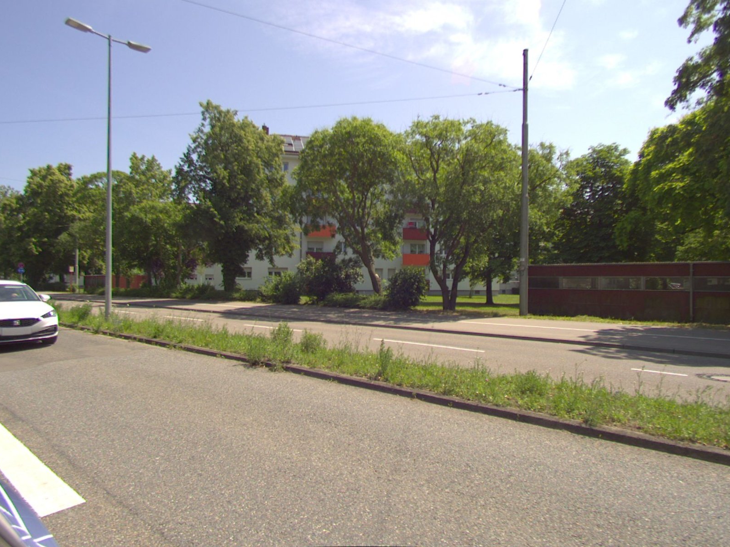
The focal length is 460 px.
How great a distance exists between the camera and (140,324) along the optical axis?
37.1 feet

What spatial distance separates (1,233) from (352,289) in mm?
74836

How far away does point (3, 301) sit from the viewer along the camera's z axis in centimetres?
1029

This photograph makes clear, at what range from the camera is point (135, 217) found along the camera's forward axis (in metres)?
38.4

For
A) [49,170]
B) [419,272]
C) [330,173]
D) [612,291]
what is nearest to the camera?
[612,291]

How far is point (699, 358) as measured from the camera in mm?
7771

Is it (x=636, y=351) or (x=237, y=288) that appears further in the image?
(x=237, y=288)

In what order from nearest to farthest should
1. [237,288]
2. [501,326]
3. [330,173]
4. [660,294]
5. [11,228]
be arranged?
[501,326]
[660,294]
[330,173]
[237,288]
[11,228]

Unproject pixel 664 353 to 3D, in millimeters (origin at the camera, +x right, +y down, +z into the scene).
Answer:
(5553, 1434, 8403)

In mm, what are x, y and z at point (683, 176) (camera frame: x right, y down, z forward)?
(14425, -4274, 20526)

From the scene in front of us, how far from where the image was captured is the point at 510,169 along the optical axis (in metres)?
19.1

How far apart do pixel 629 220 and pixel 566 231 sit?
5.05 meters

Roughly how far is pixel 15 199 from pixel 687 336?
8767 centimetres

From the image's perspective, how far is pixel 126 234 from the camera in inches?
1541

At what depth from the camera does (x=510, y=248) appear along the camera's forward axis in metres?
31.9

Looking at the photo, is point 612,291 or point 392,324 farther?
point 612,291

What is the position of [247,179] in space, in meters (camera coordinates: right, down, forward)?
(-7.64, -5.95, 29.59)

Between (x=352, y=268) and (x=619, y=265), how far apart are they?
14341 millimetres

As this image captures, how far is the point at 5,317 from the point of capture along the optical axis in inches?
405

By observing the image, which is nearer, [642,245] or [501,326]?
[501,326]

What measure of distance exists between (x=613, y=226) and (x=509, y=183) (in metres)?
12.0

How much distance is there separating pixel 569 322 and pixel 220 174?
74.8ft

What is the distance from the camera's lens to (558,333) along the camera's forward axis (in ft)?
37.3
